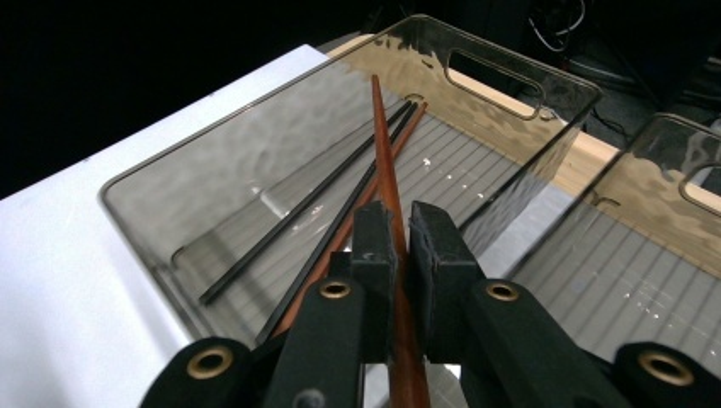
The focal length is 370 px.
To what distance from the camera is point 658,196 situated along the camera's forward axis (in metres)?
0.235

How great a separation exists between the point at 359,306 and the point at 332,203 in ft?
0.699

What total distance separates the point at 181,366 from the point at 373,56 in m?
0.280

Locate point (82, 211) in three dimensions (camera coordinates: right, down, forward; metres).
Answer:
(-0.217, 0.006, 0.286)

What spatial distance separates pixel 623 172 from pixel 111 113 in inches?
22.30

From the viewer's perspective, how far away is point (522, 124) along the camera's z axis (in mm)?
281

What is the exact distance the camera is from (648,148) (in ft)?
0.730

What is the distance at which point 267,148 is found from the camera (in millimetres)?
265

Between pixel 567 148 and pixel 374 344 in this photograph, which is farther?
pixel 567 148

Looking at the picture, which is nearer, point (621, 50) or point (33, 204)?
point (33, 204)

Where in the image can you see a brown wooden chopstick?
(385, 160)

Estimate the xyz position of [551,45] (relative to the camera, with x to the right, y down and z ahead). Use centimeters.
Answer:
(65.3, -54.3, 125.2)

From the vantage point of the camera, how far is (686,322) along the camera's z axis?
0.209 meters

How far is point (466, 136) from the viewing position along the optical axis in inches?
12.21

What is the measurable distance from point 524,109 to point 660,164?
95mm

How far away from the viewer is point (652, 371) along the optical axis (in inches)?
2.05

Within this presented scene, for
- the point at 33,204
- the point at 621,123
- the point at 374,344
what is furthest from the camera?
the point at 621,123

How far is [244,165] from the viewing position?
258 millimetres
